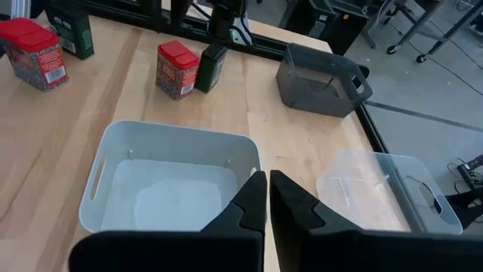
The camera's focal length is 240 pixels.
(1) Need to align with the lid located at (20, 31): what's my horizontal and vertical correction (mm)? Just the number. Use signs: + is right and up.
Solution: (-314, 75)
(2) Need to align with the red boxy spice located at (32, 47): what's my horizontal and vertical correction (mm)? Just the number. Count right and up as positive.
Solution: (-294, 54)
(3) Need to align with the red-lidded boxy spice located at (178, 61): what's my horizontal and vertical correction (mm)? Just the number. Use signs: + is right and up.
Solution: (-118, 32)
(4) Along the approach direction, how far is the red-lidded boxy spice located at (178, 61) past the fingertips (mm)? Just the number.
Solution: 319
(5) Robot self-check: advance 390 mm in gripper direction; still short of the lid located at (20, 31)?
Solution: No.
